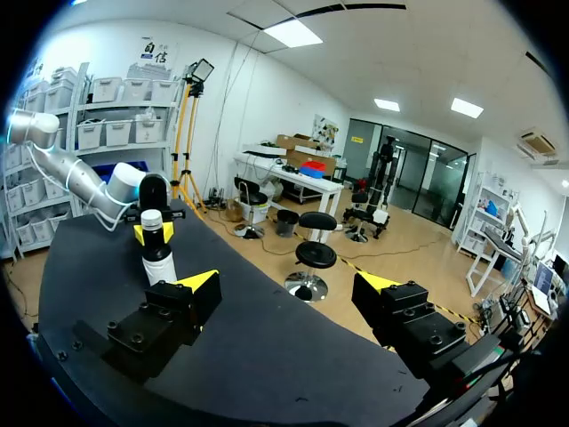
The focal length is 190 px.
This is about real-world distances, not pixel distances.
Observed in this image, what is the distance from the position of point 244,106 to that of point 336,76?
5.903ft

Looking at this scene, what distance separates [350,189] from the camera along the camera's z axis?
5.005 m

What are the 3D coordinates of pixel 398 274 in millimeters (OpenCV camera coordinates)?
(1245, 696, 1797)

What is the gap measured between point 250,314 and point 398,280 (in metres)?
1.904

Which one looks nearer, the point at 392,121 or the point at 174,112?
the point at 174,112

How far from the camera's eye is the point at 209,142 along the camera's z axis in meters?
2.275

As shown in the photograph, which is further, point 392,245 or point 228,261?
point 392,245

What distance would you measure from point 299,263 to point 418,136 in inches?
180.82

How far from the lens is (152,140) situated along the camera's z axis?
1351 mm

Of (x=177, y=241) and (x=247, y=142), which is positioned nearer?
(x=177, y=241)

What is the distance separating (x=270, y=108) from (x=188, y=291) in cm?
326.9

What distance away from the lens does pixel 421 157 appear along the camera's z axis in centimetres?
383.3

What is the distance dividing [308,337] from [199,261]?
1.145ft

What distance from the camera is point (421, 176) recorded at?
3954 millimetres

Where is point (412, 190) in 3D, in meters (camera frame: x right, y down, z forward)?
(3.290, -0.603, 4.198)

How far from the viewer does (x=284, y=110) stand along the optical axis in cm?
301.4

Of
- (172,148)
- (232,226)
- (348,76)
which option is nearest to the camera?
(172,148)

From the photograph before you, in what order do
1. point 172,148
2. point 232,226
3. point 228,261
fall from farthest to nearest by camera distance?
point 232,226, point 172,148, point 228,261

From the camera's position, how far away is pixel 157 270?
260 millimetres

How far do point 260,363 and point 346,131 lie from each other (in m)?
5.567

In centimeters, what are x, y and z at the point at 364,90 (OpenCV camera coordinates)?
(152.1, -248.5, 296.7)

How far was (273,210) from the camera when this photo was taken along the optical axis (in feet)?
9.438

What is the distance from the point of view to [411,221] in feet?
12.068
